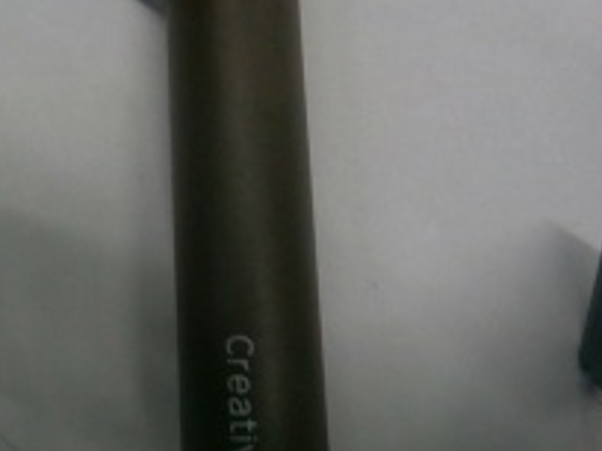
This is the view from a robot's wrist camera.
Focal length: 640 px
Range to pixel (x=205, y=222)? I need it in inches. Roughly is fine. roughly 3 inches
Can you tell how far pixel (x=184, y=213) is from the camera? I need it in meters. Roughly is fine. roughly 0.08 meters
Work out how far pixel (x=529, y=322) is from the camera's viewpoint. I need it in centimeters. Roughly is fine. roughly 10 centimeters
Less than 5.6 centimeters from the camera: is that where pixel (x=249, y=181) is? no
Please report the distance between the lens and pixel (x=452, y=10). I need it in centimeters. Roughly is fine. roughly 10 centimeters
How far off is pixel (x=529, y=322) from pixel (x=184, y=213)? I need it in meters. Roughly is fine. roughly 0.05 meters
